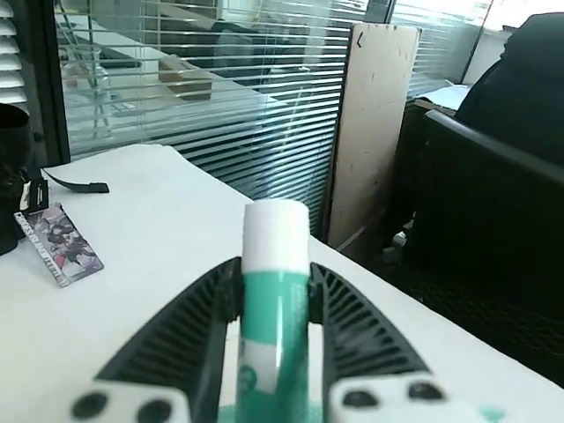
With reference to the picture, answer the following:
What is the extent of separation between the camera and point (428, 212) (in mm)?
699

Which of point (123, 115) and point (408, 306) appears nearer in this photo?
point (408, 306)

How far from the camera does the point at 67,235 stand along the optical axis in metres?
0.455

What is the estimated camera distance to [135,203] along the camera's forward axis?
0.574m

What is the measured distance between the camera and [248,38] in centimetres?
82.8

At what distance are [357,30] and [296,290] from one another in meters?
0.949

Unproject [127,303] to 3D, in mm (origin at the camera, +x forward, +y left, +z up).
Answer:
(418, 172, -96)

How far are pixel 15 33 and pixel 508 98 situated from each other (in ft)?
2.449

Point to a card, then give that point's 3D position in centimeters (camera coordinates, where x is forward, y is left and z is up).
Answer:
(57, 243), at (44.4, 25.9, -3.5)

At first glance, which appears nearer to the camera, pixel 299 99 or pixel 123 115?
pixel 123 115

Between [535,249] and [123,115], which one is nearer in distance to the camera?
[535,249]

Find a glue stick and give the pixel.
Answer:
[275,317]

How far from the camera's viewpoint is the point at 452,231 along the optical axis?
0.668m

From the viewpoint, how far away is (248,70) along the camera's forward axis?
86.7 cm

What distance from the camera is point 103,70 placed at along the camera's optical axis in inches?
25.60

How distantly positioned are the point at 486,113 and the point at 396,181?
2.639 feet

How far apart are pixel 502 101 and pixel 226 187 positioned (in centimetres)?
48.4

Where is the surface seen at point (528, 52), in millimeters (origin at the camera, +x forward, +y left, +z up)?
(637, -380, 255)

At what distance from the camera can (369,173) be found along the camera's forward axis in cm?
127.4
